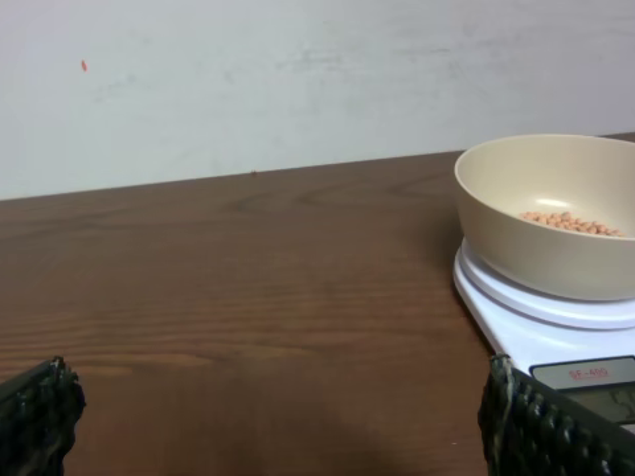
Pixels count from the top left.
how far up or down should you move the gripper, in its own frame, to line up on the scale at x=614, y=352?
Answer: The up/down move of the end effector in its own frame that lines it up with the scale at x=614, y=352 is 0.108 meters down.
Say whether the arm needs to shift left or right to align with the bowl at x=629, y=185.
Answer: To grasp the bowl at x=629, y=185, the jaws have to slide right.
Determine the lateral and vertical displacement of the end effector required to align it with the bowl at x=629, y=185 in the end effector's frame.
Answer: In the gripper's frame, pointing the fingers straight at the bowl at x=629, y=185 calls for a shift of 0.270 meters right and 0.037 meters down.
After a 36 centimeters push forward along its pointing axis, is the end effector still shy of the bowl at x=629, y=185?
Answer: No
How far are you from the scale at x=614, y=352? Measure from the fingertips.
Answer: Straight-line range from the fingertips to the scale at x=614, y=352: 0.269 meters.
